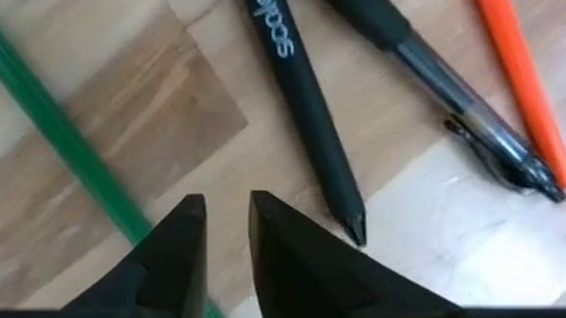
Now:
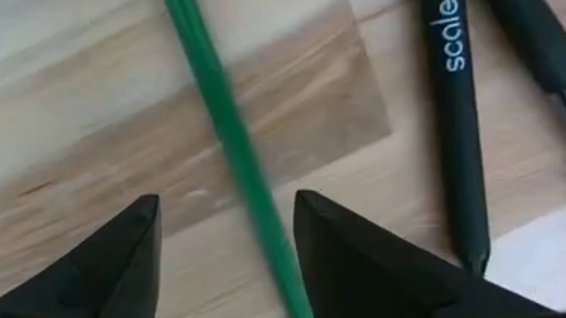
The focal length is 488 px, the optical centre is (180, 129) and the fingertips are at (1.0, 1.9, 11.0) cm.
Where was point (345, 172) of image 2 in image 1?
[214, 171]
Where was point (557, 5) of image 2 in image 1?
out of view
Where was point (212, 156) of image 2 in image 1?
[74, 192]
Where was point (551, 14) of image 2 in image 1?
out of view
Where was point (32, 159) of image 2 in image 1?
out of view
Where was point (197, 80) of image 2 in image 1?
[36, 124]
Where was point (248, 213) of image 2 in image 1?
[126, 237]
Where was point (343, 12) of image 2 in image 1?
[168, 20]
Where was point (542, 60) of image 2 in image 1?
[367, 23]
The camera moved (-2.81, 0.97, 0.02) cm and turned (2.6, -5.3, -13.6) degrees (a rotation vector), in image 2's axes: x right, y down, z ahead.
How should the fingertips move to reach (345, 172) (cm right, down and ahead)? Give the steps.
Match in image 1: (214, 171)
Lens distortion: small
Corrected for the turn = (214, 171) rotated by (-2.6, 5.3, 13.6) degrees = (246, 206)
Disparity in x = 246 - 345 = -99 px
Pixels from centre = 246 - 180 = 66 px
Depth = (focal length * move right - pixels from centre * move ahead) / disparity = (488 * (-2.81) - 66 * 0.02) / (-99) = (-1371.28 - 1.32) / (-99) = -1372.6 / (-99) = 13.9 cm
Right of the camera = (x - centre x) * depth / focal length = (345 - 180) * 13.9 / 488 = 4.7 cm
Down from the camera = (y - centre y) * depth / focal length = (172 - 129) * 13.9 / 488 = 1.2 cm
From the fingertips = (right, down, depth) - fingertips = (4.7, 1.2, 13.9) - (1.0, 1.9, 11.0) = (3.7, -0.7, 2.9) cm
Would the fingertips close on that exact spot? no
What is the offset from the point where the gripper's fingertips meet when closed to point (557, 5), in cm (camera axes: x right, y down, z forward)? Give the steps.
Match in image 1: out of view, so can't triangulate
Estimated depth: about 13.3 cm
Right of the camera = (x - centre x) * depth / focal length = (557 - 180) * 13.3 / 488 = 10.3 cm
Down from the camera = (y - centre y) * depth / focal length = (5 - 129) * 13.3 / 488 = -3.4 cm
From the fingertips = (right, down, depth) - fingertips = (10.3, -3.4, 13.3) - (1.0, 1.9, 11.0) = (9.3, -5.3, 2.3) cm
Would the fingertips close on that exact spot? no
